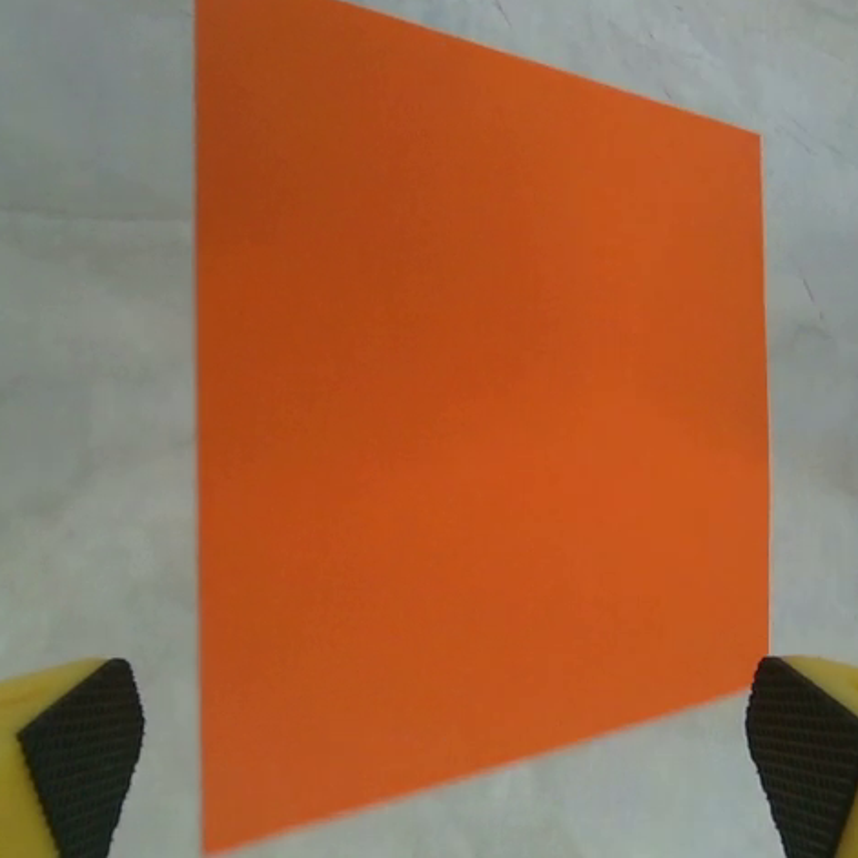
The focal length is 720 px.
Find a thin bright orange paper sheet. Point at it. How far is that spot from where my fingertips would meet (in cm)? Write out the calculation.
Where the fingertips would meet: pixel (442, 693), depth ≈ 9.3 cm
Thin bright orange paper sheet: pixel (485, 485), depth ≈ 18.6 cm
Ahead = object depth - fingertip depth = 18.6 - 9.3 = 9.3 cm
Right of the fingertips ≈ 1.2 cm
Down from the fingertips ≈ -1.9 cm
Straight-line distance = sqrt(ahead^2 + right^2 + down^2) = sqrt(9.3^2 + 1.2^2 + (-1.9)^2) = 9.6 cm
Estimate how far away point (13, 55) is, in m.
0.132
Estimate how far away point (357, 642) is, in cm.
16.7
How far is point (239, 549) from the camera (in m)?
0.153
